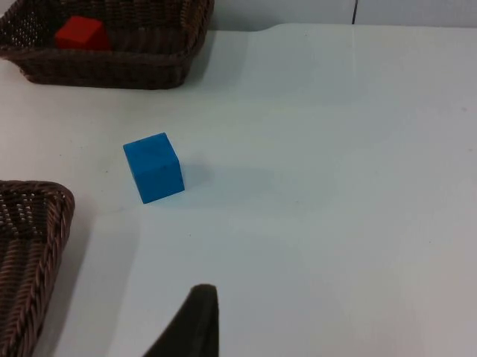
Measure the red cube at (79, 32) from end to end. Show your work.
Real size ≈ 6.2 cm
Opposite edges: (58, 31), (106, 34)
Apparent size = sqrt((106 - 58)^2 + (34 - 31)^2) = 48 px
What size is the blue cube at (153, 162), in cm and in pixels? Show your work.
Real size ≈ 6.8 cm
Opposite edges: (145, 138), (165, 197)
Apparent size = sqrt((165 - 145)^2 + (197 - 138)^2) = 62 px
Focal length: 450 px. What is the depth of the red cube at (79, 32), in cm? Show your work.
Depth = focal length * real size / apparent size = 450 * 6.2 / 48 = 58.1 cm
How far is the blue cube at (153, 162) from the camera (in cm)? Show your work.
Depth = focal length * real size / apparent size = 450 * 6.8 / 62 = 49.4 cm
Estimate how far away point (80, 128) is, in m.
0.591
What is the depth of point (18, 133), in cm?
58.8
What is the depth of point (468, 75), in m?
0.630
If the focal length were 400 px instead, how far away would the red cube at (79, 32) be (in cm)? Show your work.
Depth = focal length * real size / apparent size = 400 * 6.2 / 48 = 51.7 cm
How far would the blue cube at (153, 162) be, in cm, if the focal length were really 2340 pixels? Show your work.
Depth = focal length * real size / apparent size = 2340 * 6.8 / 62 = 256.6 cm
